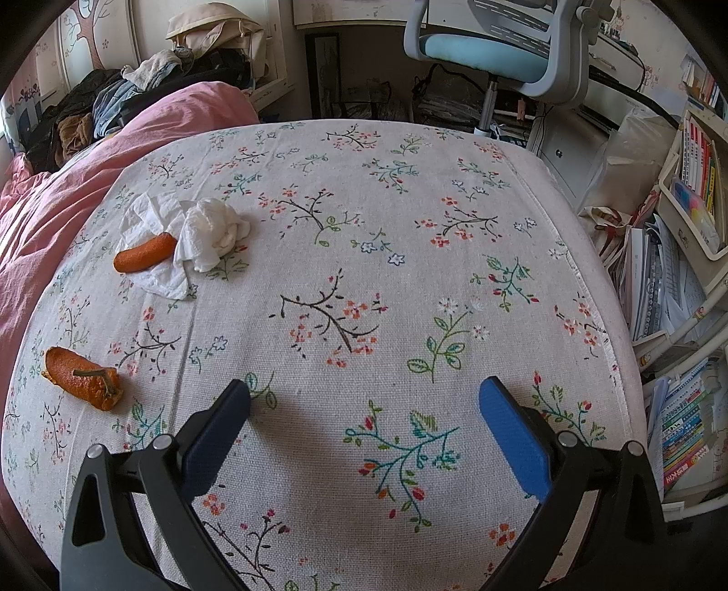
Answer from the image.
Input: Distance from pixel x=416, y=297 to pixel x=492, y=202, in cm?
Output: That's roughly 11.1cm.
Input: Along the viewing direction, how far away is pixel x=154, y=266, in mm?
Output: Approximately 152mm.
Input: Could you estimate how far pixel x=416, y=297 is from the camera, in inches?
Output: Roughly 5.4in from the viewpoint.
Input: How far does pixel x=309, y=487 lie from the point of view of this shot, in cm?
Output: Somewhere near 8.9cm.
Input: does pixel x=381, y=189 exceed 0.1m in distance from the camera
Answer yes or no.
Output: yes
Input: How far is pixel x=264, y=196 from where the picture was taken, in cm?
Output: I'd estimate 18.8cm.
